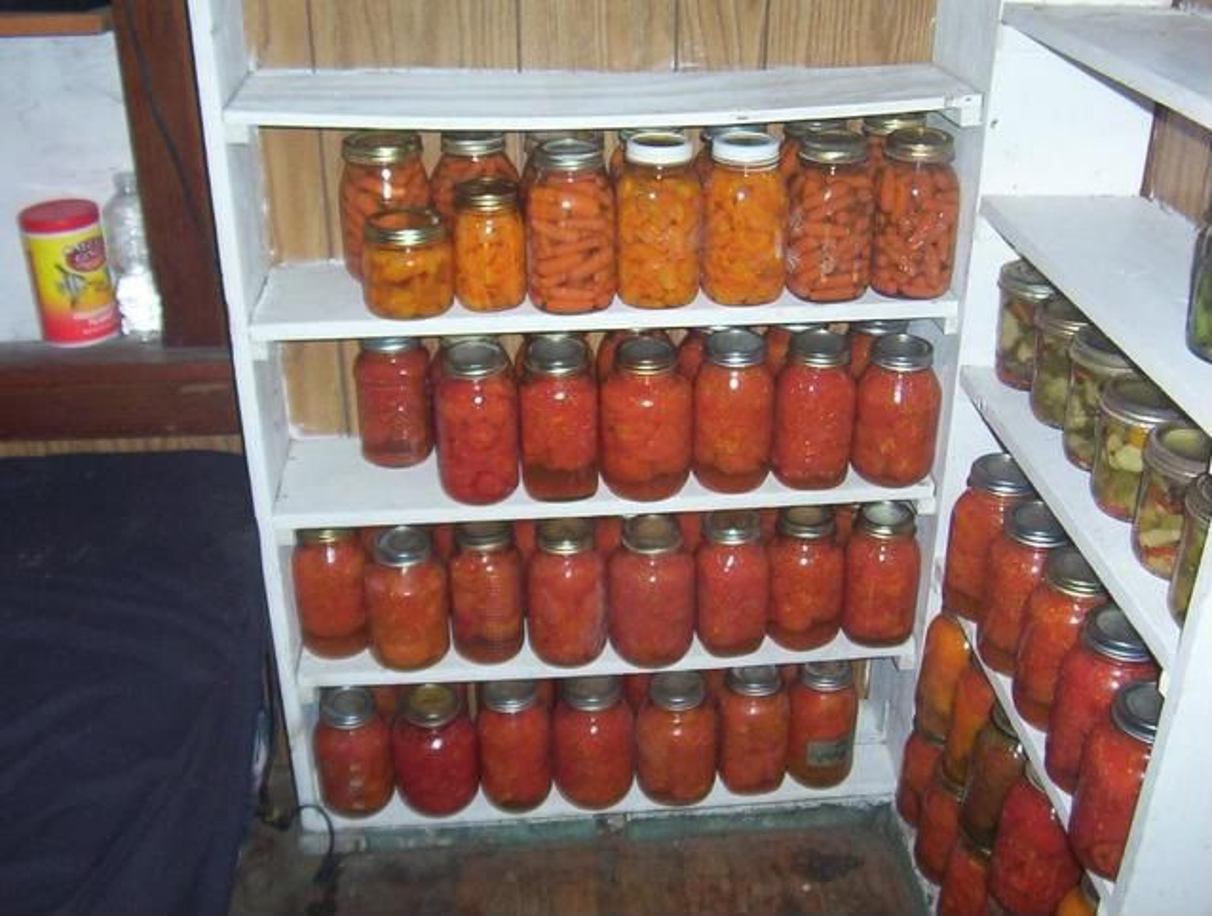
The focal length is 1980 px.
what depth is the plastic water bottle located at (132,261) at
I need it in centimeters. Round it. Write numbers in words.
Two hundred thirty-four centimetres.
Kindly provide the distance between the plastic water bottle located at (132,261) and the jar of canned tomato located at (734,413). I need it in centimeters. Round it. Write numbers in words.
Seventy-six centimetres.
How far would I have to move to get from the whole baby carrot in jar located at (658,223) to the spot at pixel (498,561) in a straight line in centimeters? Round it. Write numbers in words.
Forty-four centimetres.
